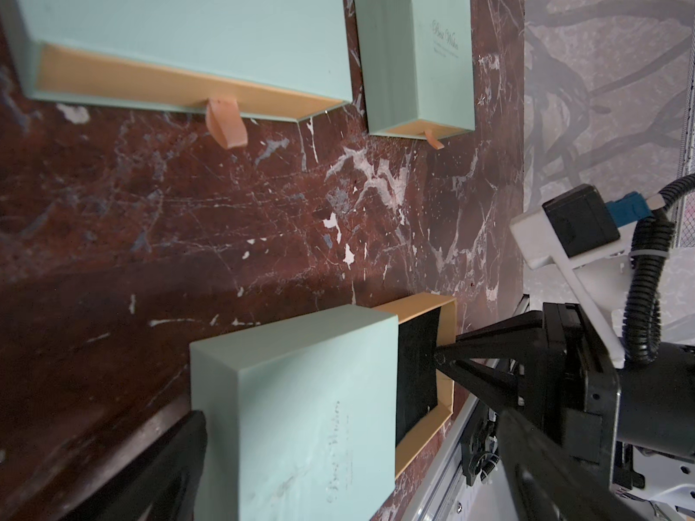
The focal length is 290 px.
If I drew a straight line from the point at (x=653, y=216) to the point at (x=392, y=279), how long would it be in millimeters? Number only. 147
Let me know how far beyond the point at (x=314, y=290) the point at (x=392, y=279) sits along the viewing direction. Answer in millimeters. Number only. 59
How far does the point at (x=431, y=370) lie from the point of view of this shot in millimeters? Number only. 224
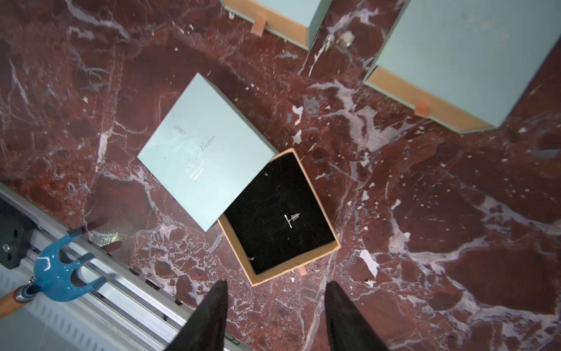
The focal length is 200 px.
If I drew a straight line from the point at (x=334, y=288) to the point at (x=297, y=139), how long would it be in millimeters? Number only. 132
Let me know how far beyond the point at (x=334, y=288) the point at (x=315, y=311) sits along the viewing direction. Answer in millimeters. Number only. 122
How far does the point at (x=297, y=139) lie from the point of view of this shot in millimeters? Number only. 192
